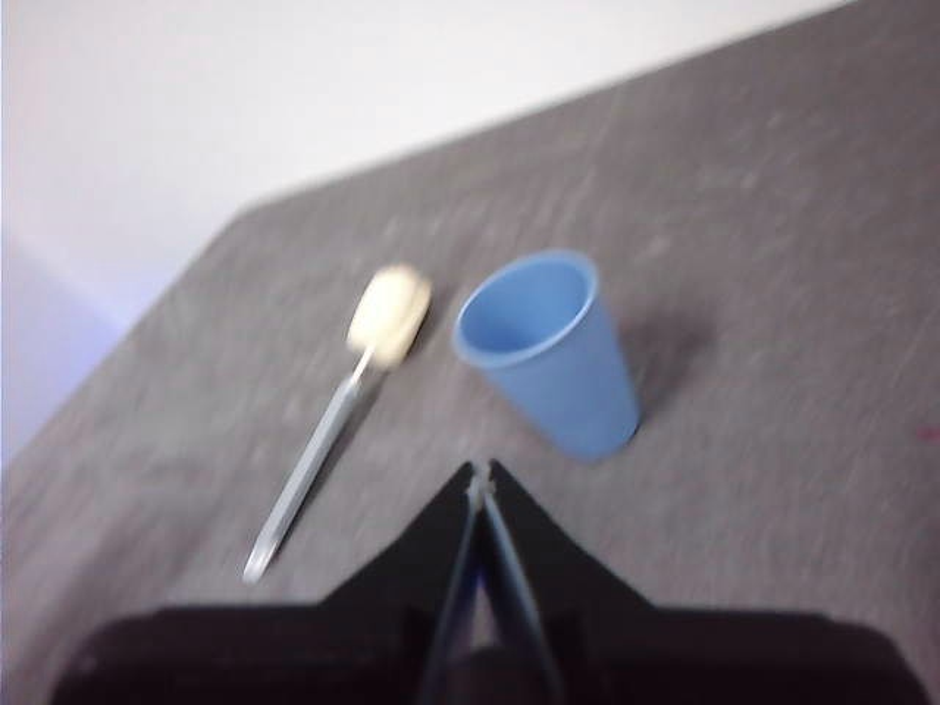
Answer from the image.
1. Along the approach direction, how far must the gripper still advance to reach the brush near (342, 397), in cm?
Around 36 cm forward.
2. The cup near (551, 353) within 40 cm of the fingers' ends? (Y/N)
Y.
3. Need the left-right offset of the brush near (342, 397) wrt the fingertips. In cm, please.
Just about 11 cm to the left.
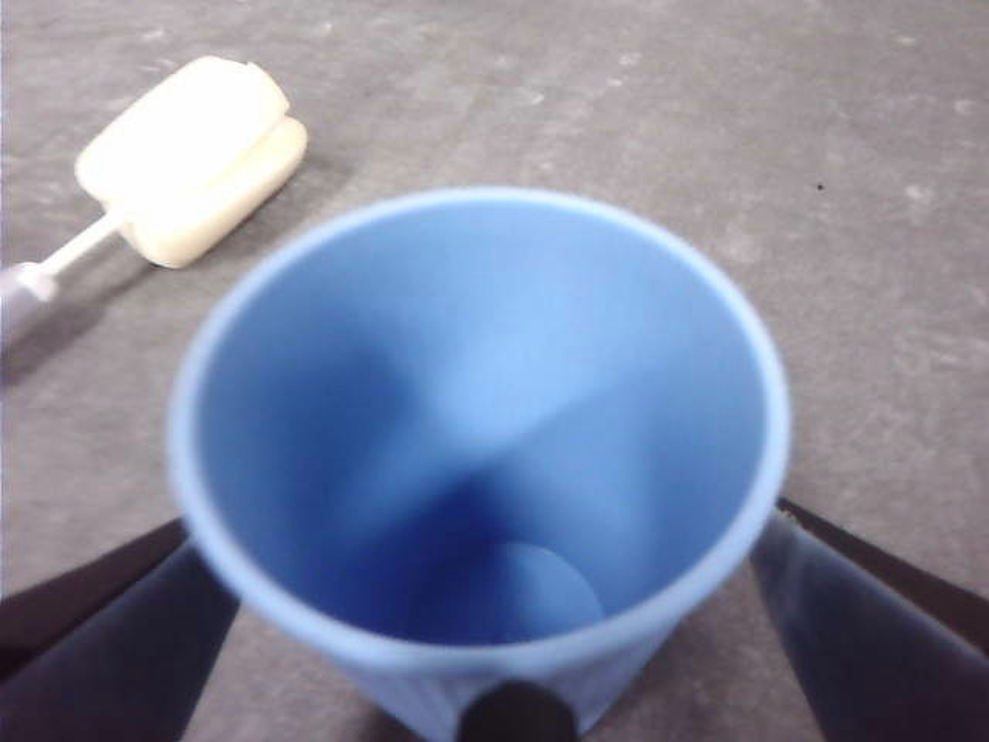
4. Along the approach direction, how far must the gripper still advance to reach the cup near (479, 464), in cm?
Around 3 cm forward.
